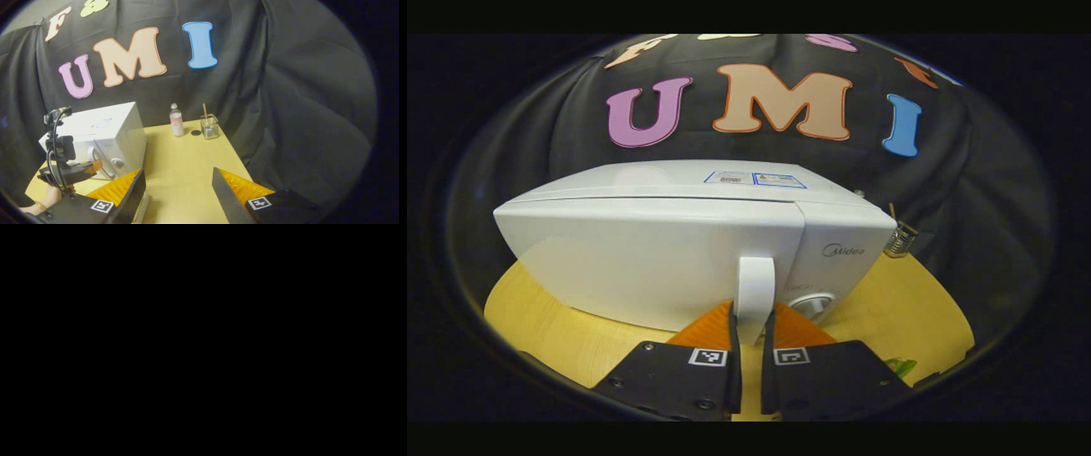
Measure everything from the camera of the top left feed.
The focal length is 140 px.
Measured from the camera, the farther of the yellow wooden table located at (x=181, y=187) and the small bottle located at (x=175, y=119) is the small bottle.
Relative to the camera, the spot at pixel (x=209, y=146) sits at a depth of 62.1 centimetres.
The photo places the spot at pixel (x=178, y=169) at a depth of 49.6 centimetres.
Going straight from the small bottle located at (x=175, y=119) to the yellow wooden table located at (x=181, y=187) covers 37.2 centimetres.
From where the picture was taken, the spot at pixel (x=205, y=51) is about 65.0 centimetres away.
